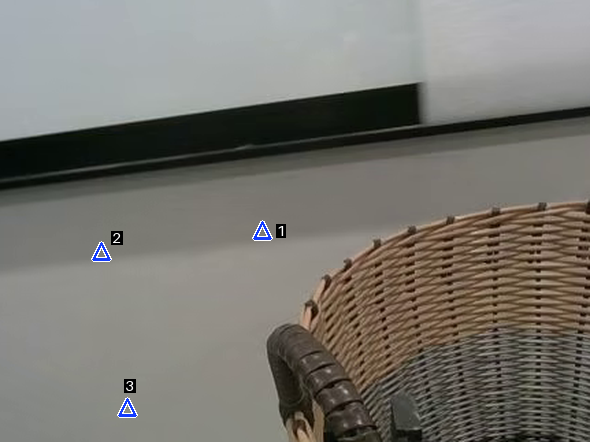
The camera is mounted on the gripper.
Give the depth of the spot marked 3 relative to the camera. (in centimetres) 52.6 cm
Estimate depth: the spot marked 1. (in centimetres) 52.2 cm
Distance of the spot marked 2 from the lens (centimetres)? 47.6 cm
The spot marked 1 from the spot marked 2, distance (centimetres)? 14.4 cm
